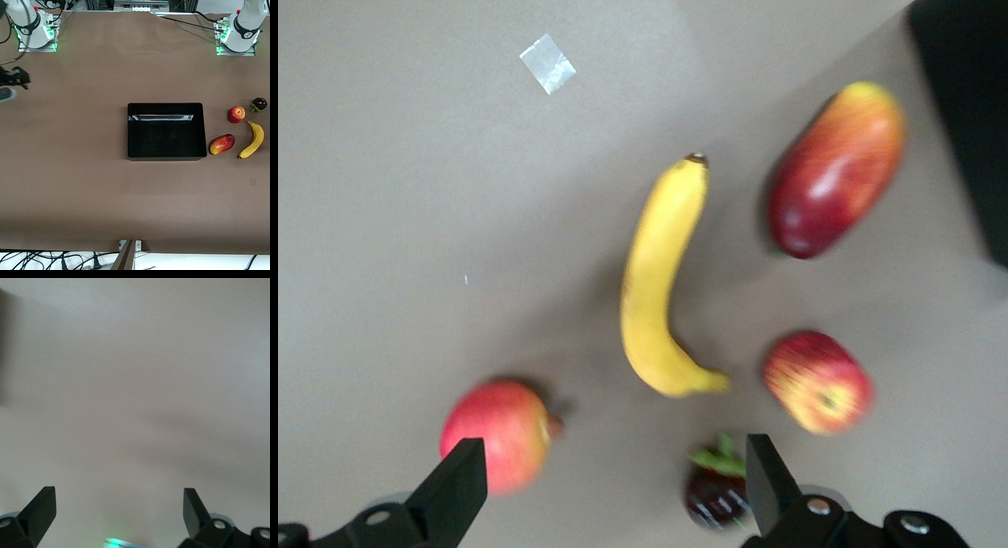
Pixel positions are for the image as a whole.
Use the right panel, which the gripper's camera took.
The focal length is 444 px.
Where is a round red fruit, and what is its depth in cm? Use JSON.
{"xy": [496, 434], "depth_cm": 30.0}
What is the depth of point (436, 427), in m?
0.36
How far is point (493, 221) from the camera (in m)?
0.32
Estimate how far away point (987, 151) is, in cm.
29.7
